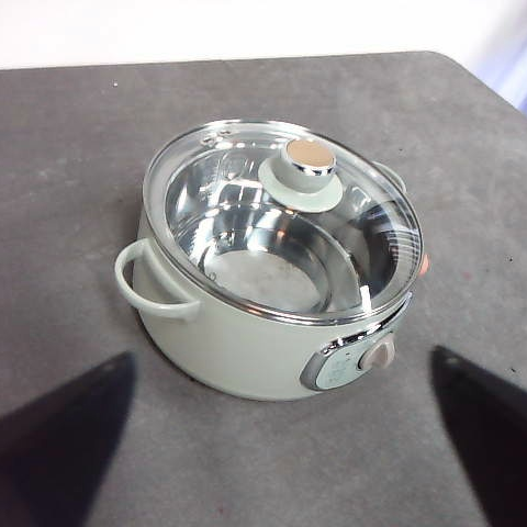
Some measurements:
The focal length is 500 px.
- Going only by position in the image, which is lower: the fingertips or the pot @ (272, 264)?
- The fingertips
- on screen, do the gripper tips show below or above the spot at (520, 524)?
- Above
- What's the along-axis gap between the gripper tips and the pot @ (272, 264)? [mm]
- Approx. 389 millimetres
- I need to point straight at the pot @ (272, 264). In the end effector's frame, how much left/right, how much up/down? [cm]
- Left by 1.2 centimetres / down by 11.6 centimetres
